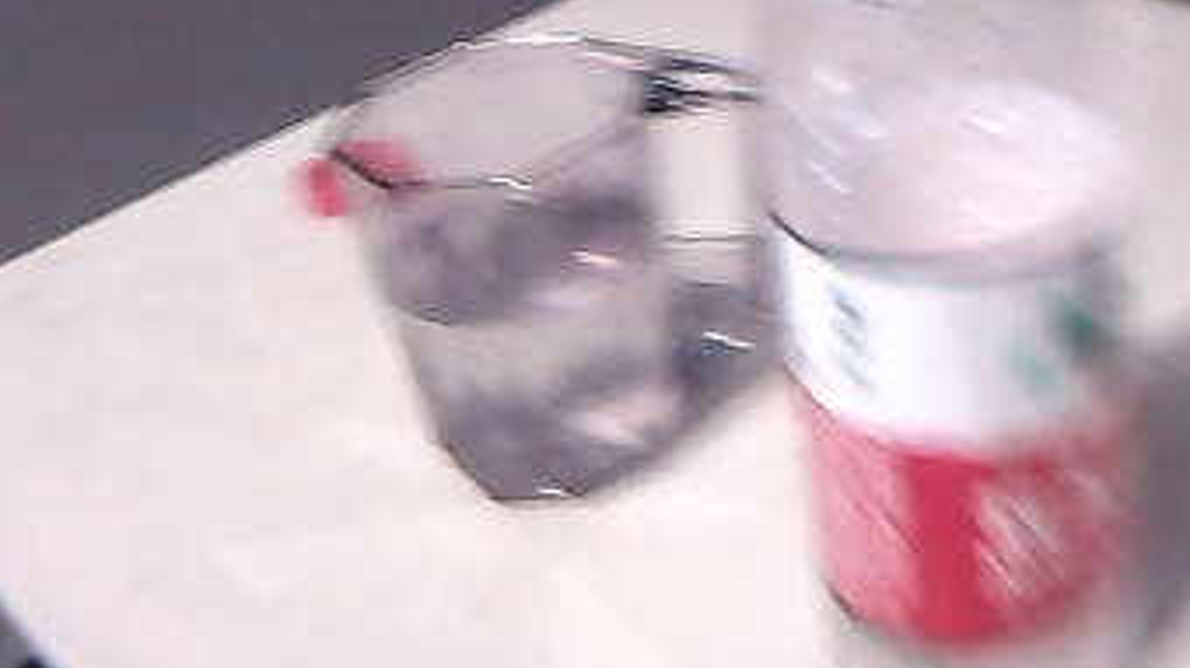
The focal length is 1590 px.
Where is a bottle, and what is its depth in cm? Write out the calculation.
Pixel: (946, 145)
Edge pixels: (768, 111), (1114, 111)
Apparent size = 1114 - 768 = 346 px
True size ~ 5.9 cm
Depth = focal length * true size / apparent size = 1590 * 5.9 / 346 = 27.1 cm
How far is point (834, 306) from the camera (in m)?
0.280
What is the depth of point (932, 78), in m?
0.261
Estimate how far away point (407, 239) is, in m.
0.371
